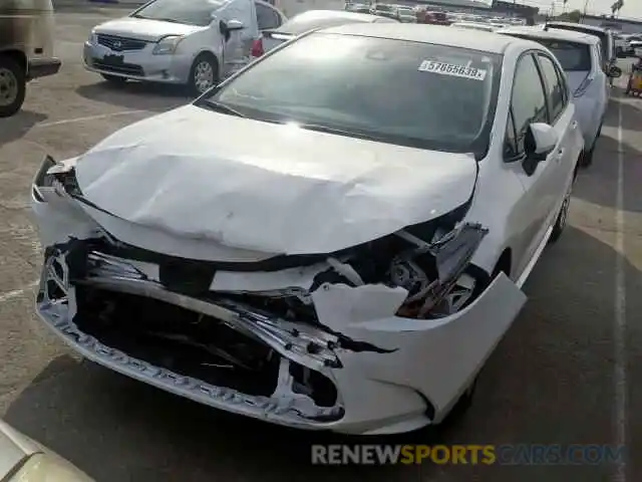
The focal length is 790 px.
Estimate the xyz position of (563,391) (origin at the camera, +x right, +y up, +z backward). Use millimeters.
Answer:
(1287, -797, -4219)

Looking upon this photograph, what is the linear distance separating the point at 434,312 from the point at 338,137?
1206 mm

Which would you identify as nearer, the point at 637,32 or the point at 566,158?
the point at 566,158

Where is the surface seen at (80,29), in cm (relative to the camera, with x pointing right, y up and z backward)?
(-640, 562, -2114)

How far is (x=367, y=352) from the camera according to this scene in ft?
9.50

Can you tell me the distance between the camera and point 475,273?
11.3 ft

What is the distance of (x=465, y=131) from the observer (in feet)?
13.5

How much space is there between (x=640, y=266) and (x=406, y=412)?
13.4 ft

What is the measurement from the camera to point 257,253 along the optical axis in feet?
9.82

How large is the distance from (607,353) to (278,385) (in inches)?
101

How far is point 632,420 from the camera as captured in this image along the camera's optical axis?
4020 millimetres

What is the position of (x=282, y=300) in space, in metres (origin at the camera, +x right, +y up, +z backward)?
(-0.15, -0.23, -3.02)

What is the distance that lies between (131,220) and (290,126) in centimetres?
125

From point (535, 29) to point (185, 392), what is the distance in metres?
10.4

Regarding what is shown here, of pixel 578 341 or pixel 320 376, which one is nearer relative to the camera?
pixel 320 376

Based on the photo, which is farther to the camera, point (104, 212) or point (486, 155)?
point (486, 155)

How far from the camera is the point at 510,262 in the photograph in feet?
13.3

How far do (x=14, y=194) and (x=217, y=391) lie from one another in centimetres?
398

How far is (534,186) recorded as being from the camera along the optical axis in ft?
14.5

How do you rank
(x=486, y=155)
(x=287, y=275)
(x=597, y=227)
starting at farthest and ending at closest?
(x=597, y=227)
(x=486, y=155)
(x=287, y=275)

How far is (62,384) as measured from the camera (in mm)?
3732

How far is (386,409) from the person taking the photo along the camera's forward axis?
9.92 feet

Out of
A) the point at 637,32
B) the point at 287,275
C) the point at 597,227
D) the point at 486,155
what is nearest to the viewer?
the point at 287,275
